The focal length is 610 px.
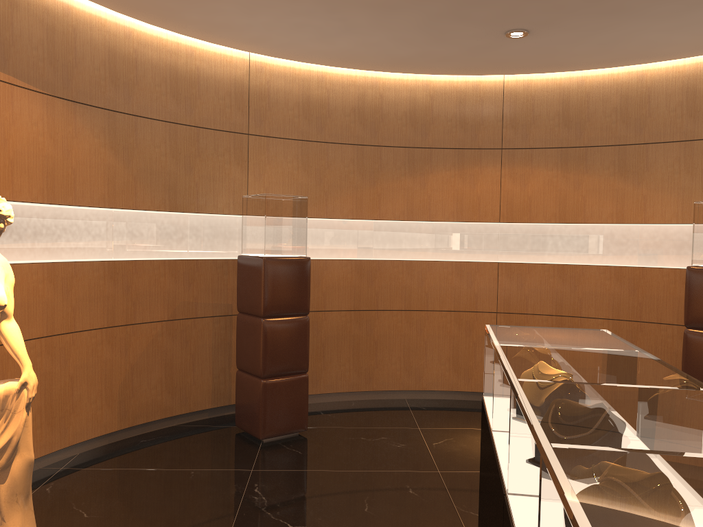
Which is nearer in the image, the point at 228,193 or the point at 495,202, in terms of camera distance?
the point at 228,193

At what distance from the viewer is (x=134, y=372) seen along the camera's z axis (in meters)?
4.92

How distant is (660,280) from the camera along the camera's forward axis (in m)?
5.62

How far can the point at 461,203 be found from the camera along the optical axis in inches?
245

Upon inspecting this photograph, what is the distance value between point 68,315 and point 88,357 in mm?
375

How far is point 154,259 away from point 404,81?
3.04 meters

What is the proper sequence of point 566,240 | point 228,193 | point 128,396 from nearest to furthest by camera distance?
point 128,396
point 228,193
point 566,240

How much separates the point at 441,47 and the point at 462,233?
1.90 meters

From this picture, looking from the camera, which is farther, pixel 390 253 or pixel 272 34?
pixel 390 253

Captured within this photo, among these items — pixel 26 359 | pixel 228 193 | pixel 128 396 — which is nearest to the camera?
pixel 26 359

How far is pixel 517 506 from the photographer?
167cm

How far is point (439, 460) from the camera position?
4583 mm

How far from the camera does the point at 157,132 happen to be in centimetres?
500

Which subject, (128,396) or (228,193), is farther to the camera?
(228,193)

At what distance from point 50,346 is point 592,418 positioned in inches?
152

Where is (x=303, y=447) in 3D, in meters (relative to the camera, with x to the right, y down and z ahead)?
(-0.38, 1.45, 4.82)

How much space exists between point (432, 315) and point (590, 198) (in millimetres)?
1927

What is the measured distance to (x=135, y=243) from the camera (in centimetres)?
488

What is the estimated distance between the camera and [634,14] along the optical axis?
4371 millimetres

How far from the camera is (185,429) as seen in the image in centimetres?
520

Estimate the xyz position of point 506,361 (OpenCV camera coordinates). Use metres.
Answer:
(0.56, 0.35, 2.19)

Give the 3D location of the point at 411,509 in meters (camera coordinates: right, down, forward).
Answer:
(0.37, 1.51, 3.74)

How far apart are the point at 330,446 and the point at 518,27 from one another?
3.59 meters
